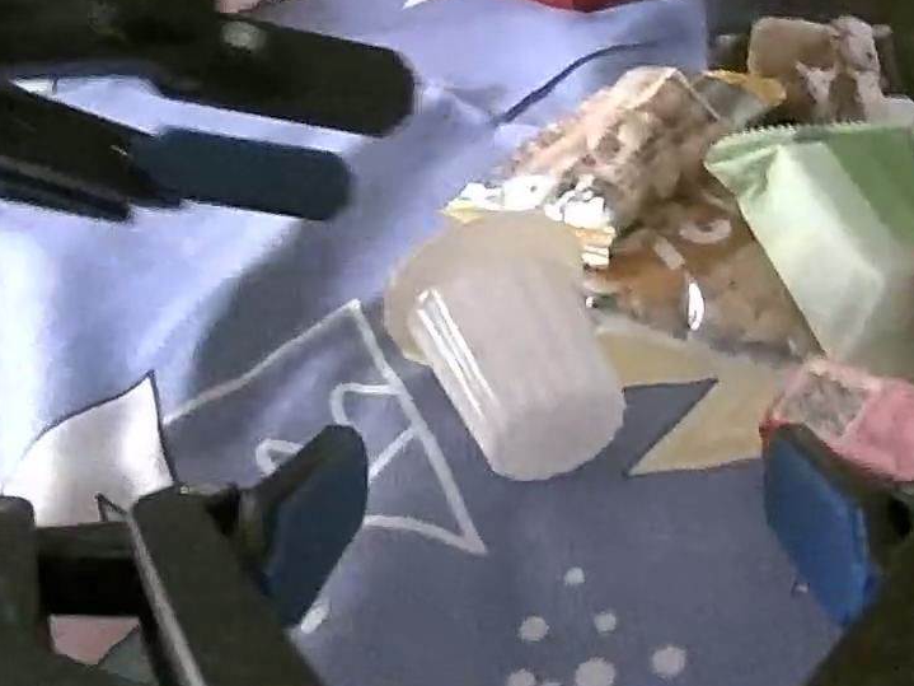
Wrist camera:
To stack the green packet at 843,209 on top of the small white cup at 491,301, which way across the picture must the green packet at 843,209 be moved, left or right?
Left.

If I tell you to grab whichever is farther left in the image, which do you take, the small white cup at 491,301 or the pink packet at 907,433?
The small white cup.

